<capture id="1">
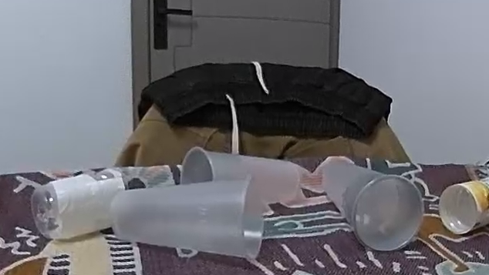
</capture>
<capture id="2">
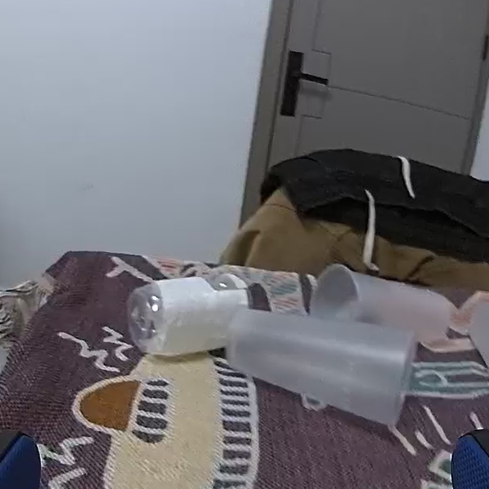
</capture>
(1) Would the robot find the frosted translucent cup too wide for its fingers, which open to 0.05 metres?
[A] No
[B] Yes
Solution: B
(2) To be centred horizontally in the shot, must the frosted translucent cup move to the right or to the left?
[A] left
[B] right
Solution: A
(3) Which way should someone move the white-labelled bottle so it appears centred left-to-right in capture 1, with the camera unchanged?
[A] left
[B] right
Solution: B
